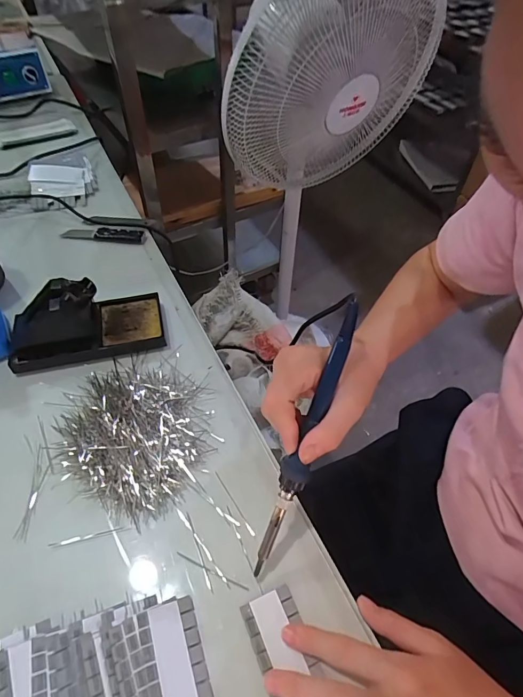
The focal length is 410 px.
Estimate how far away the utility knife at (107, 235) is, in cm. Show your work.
Edge pixels: (61, 233), (145, 240)
True size across the line of sight ≈ 11.8 cm
Size in the image = √((145 - 61)² + (240 - 233)²) = 84 px
Distance from the camera = focal length · true size / size in the image = 410 · 11.8 / 84 = 57.6 cm
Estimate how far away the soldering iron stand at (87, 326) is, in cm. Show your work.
Edge pixels: (11, 331), (160, 305)
True size across the line of sight ≈ 16.1 cm
Size in the image = √((160 - 11)² + (331 - 305)²) = 151 px
Distance from the camera = focal length · true size / size in the image = 410 · 16.1 / 151 = 43.7 cm
